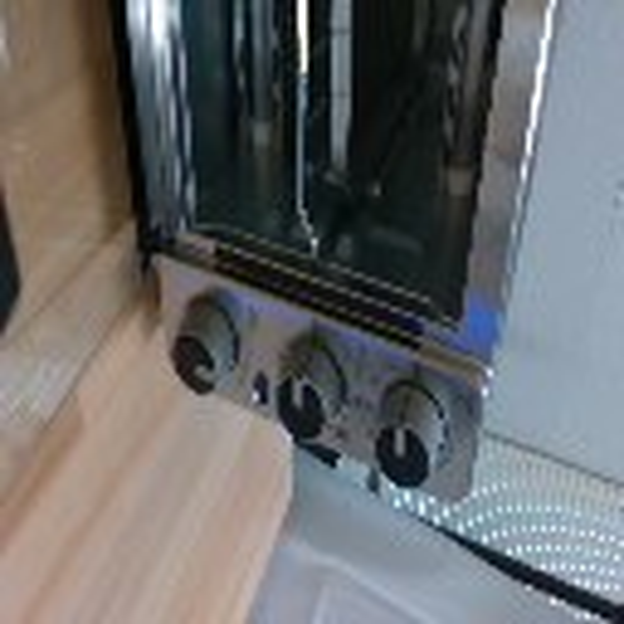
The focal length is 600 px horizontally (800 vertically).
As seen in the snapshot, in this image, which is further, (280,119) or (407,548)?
(407,548)

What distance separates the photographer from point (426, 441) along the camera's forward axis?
0.306m

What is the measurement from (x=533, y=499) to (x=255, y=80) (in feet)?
3.983

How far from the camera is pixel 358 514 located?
34.10 inches

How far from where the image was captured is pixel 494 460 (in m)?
1.408

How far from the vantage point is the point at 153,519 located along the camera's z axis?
0.440 metres

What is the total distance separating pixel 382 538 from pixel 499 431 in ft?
2.147

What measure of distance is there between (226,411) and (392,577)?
38.7 centimetres

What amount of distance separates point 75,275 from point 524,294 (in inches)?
44.08

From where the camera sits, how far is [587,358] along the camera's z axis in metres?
1.278

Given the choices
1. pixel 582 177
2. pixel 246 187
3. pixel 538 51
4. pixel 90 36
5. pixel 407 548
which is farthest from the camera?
pixel 582 177

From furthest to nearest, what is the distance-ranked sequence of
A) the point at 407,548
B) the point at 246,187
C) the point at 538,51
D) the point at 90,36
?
1. the point at 407,548
2. the point at 246,187
3. the point at 90,36
4. the point at 538,51

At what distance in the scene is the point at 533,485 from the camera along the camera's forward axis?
4.551 feet

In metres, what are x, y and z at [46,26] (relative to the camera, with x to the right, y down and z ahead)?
(-0.122, -0.097, 0.278)

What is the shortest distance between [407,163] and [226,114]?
124 millimetres

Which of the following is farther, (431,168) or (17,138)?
(431,168)

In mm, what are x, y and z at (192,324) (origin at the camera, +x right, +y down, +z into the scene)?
(-69, 6, 344)

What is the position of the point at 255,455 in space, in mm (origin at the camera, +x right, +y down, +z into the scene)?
(-59, 112, 620)

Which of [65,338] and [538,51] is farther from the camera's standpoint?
[65,338]

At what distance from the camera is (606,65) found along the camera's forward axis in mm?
1078

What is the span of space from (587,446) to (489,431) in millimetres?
206

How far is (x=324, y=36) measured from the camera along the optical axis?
0.312m

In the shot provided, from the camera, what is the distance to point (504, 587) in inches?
32.62
